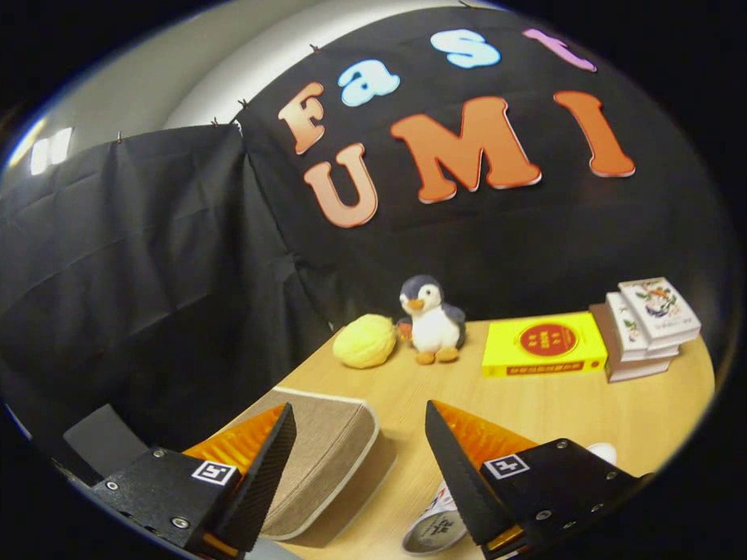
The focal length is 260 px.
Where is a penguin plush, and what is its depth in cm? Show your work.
Pixel: (438, 319)
Edge pixels: (411, 324), (461, 311)
Size in pixels = sqrt((461 - 411)**2 + (324 - 311)**2) = 52 px
Physical size ~ 12.3 cm
Distance from the camera = focal length * physical size / size in pixels = 260 * 12.3 / 52 = 61.5 cm
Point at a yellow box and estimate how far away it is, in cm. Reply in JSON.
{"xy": [538, 345], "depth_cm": 44.9}
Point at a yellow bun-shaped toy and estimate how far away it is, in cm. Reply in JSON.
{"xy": [367, 339], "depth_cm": 64.0}
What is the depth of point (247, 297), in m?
1.151
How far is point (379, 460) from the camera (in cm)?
32.7
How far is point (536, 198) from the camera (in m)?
0.526
